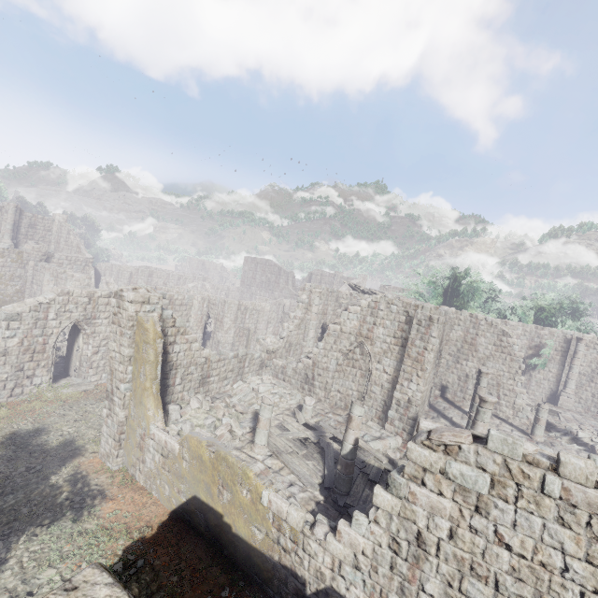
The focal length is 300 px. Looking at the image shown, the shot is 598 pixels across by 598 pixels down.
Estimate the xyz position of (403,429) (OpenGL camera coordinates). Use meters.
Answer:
(5.35, -6.70, -15.37)

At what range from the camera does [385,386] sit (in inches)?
644

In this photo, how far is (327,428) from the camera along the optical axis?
569 inches

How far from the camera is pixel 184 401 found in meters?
14.8

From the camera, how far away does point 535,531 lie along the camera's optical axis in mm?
5277

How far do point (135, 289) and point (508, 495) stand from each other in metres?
13.7

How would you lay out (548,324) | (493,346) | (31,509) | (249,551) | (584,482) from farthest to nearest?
(548,324) → (493,346) → (31,509) → (249,551) → (584,482)

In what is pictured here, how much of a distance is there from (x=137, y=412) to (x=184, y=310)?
1409cm

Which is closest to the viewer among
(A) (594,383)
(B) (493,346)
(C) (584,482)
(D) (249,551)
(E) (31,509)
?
(C) (584,482)

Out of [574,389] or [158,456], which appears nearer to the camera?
[158,456]

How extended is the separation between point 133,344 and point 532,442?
70.9 ft

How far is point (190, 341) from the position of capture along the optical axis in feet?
48.0

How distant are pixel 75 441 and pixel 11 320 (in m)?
7.63

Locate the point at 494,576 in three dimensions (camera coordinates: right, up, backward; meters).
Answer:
(3.64, -5.17, -5.56)

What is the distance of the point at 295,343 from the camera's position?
23.2 metres

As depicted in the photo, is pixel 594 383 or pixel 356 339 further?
pixel 594 383

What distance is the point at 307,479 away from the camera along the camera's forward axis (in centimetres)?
1076

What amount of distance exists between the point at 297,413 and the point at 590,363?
28111 millimetres

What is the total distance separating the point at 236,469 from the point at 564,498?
24.9ft

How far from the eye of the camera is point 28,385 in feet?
55.7

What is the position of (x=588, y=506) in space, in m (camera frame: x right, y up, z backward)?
(4.77, -3.43, -4.93)

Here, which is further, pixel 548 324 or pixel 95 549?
pixel 548 324

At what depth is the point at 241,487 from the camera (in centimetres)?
882
